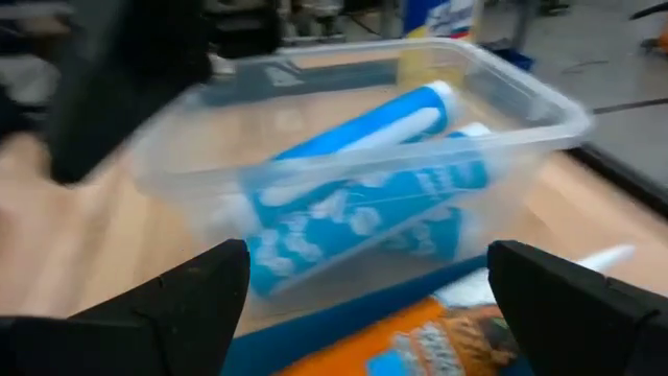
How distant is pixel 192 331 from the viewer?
7.0 cm

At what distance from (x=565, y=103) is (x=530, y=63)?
278.5 centimetres

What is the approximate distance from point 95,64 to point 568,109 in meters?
0.233

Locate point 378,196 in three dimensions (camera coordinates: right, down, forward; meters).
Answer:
(0.028, 0.004, 0.231)

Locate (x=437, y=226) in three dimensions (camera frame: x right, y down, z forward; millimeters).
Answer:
(76, 27, 256)

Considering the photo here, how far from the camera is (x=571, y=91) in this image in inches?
97.74

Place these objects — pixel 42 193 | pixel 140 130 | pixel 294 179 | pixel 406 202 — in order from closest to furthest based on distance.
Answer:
pixel 140 130
pixel 294 179
pixel 406 202
pixel 42 193

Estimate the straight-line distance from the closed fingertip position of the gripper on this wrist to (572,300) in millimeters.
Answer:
55

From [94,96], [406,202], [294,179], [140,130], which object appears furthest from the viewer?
[406,202]

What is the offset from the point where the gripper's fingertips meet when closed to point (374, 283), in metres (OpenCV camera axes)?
(0.020, 0.058, 0.170)

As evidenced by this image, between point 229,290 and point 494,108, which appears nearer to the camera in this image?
point 229,290

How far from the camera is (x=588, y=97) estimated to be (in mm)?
2410

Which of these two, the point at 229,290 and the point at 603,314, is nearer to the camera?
the point at 603,314

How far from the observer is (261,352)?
17.7cm

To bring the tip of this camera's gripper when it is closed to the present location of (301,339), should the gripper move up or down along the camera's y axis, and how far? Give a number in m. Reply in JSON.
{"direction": "down", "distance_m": 0.062}

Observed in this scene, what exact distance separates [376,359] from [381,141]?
6.59 inches

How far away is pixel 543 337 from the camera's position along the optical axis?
0.262 feet

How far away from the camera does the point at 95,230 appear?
334mm

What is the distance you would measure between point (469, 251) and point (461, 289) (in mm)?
106

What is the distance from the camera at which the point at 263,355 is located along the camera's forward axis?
178 mm

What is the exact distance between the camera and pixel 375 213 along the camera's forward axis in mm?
231

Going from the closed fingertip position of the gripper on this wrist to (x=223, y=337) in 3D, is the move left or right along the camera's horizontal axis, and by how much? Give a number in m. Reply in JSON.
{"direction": "left", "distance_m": 0.039}

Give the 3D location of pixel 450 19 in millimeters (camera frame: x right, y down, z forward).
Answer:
(149, -225, 442)

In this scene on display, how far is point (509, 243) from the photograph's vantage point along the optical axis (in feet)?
0.311

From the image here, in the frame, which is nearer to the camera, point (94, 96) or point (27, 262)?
point (94, 96)

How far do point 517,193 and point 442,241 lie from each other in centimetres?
6.5

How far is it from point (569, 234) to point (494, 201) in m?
0.129
